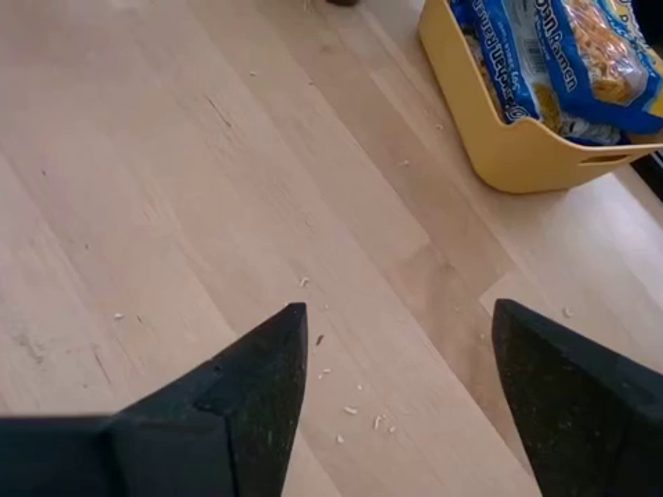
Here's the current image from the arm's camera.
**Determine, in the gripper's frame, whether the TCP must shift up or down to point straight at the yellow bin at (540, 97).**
up

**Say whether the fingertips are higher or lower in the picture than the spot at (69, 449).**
higher

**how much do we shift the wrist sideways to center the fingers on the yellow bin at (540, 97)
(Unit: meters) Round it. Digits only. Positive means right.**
0.11

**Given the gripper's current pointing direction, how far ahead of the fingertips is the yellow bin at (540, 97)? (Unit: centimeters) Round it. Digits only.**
22

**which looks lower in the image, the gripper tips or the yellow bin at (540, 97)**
the gripper tips

